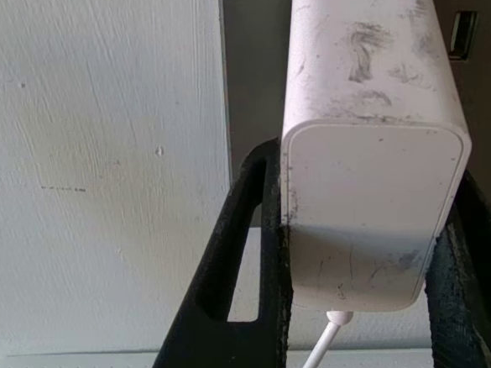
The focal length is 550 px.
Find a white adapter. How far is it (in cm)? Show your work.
Location: (375, 140)
Edges: (281, 138), (470, 145)
Size in the image = sqrt((470 - 281)**2 + (145 - 138)**2) = 189 px
Actual size ~ 3.0 cm
Depth = focal length * actual size / size in the image = 550 * 3.0 / 189 = 8.7 cm
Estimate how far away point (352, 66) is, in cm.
9.4
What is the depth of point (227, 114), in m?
0.147
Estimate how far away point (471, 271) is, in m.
0.090
